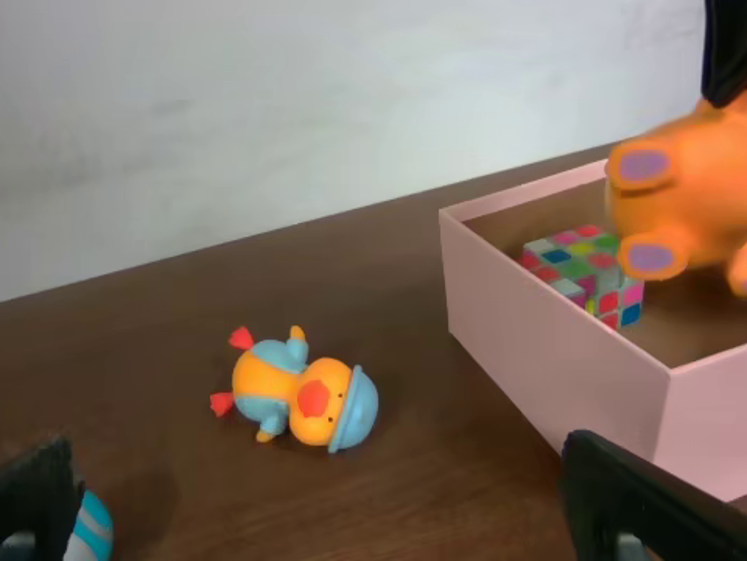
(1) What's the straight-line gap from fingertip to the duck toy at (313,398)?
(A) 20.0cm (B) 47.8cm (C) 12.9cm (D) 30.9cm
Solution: (A)
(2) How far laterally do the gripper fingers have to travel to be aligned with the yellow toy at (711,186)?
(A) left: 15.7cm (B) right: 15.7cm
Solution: (B)
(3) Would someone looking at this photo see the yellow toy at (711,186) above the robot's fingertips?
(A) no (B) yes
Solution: (B)
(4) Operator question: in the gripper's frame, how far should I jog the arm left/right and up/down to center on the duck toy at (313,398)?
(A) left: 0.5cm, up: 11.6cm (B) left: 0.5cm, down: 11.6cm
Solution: (B)
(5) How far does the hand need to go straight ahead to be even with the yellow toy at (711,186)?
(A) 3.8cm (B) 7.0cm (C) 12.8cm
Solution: (C)
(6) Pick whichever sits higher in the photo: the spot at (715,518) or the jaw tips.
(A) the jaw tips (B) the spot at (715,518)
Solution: (A)
